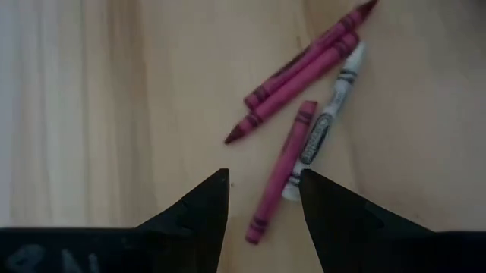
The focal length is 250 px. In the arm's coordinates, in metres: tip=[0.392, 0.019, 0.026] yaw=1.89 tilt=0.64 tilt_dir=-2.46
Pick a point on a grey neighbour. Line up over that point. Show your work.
Grey neighbour: pixel (326, 125)
Going straight down, the gripper lands at: (274, 184)
Error right in the image ≈ 0.029 m
Error up in the image ≈ 0.029 m
Image right, in the arm's axes = (cos(yaw), sin(yaw)) = (cos(1.89), sin(1.89)) = (-0.314, 0.949)
Image up, in the arm's axes = (-sin(yaw), cos(yaw)) = (-0.949, -0.314)
Move = error right · image right + error up · image up = 0.029 · (-0.314, 0.949) + 0.029 · (-0.949, -0.314) = (-0.037, 0.018) m
New position = tip + move = (0.392, 0.019) + (-0.037, 0.018) = (0.355, 0.037) m
Distance to move = √((-0.037)² + 0.018²) = 0.041 m
Lined up before the move (within 0.02 m)? 0.041 ≥ 0.02, so no
